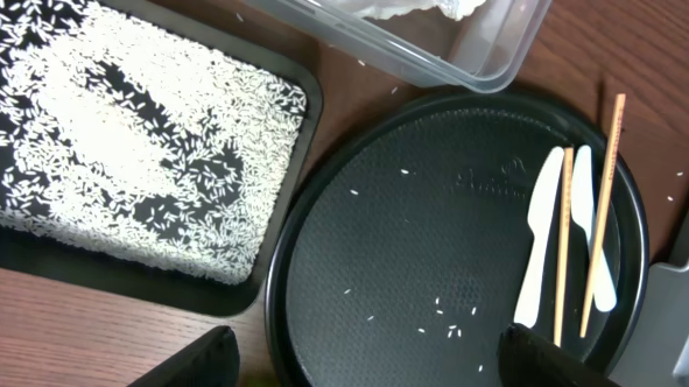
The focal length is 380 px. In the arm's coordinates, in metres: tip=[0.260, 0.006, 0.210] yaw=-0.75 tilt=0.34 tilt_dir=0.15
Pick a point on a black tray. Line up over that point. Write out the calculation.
Black tray: at (29, 254)
Spot straight below the gripper: (311, 204)
Error right in the picture ≈ -0.192 m
Error up in the picture ≈ -0.030 m
Picture right, in the arm's axes = (cos(yaw), sin(yaw)) = (cos(-0.75), sin(-0.75)) = (0.732, -0.682)
Picture up, in the arm's axes = (-sin(yaw), cos(yaw)) = (0.682, 0.732)
Move = error right × picture right + error up × picture up = -0.192 × (0.732, -0.682) + (-0.030) × (0.682, 0.732) = (-0.161, 0.109) m
New position = tip + move = (0.260, 0.006) + (-0.161, 0.109) = (0.099, 0.115) m
Length of the move = √((-0.161)² + 0.109²) = 0.194 m
Lined up before moving (within 0.02 m)? 0.194 ≥ 0.02, so no
